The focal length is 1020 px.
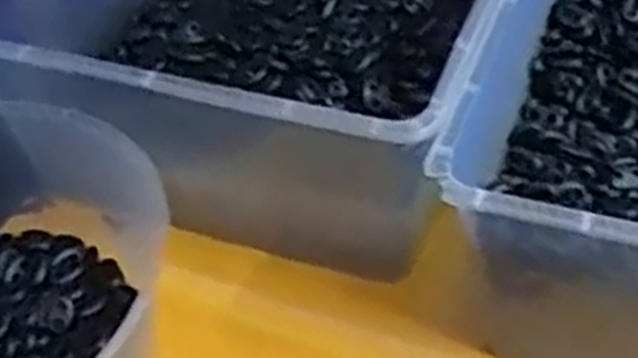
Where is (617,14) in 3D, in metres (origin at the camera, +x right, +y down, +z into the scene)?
(0.182, -0.101, 0.618)

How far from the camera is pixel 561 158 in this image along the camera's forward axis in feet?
1.80

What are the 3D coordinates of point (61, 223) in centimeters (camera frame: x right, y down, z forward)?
(-16.0, 2.7, 63.3)

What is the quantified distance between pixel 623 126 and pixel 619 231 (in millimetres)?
168

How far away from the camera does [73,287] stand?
578mm

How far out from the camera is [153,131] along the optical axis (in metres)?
0.59

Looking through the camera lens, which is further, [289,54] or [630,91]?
[289,54]

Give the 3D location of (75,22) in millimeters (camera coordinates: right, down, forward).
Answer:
(-163, -105, 672)

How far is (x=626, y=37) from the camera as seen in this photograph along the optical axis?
612 mm

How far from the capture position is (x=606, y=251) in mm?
464

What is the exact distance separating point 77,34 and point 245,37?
11.4cm

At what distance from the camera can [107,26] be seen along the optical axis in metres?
0.70

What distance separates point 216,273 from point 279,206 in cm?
8.0

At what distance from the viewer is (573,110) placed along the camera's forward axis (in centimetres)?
57.4

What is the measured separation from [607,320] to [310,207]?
190 millimetres

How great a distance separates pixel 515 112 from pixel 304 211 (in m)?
0.15

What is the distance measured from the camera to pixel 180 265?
57.1 centimetres

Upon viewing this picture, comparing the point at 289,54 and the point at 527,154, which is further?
the point at 289,54

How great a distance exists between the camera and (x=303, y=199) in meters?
0.64

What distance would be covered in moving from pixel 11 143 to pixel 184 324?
0.517 feet
